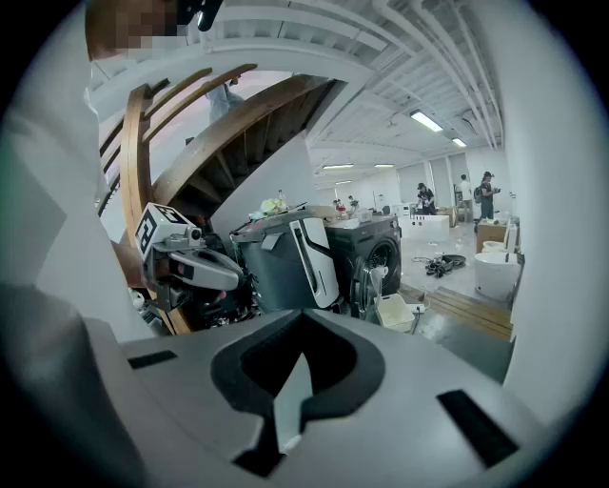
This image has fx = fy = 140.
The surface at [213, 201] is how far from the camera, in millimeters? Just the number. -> 1583
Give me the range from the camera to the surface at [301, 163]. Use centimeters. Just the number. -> 223.1
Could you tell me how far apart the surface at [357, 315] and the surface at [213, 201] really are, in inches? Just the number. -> 75.2
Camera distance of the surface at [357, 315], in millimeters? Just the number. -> 767
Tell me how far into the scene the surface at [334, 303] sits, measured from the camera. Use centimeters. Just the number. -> 124.7
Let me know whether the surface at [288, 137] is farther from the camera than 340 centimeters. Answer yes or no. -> no
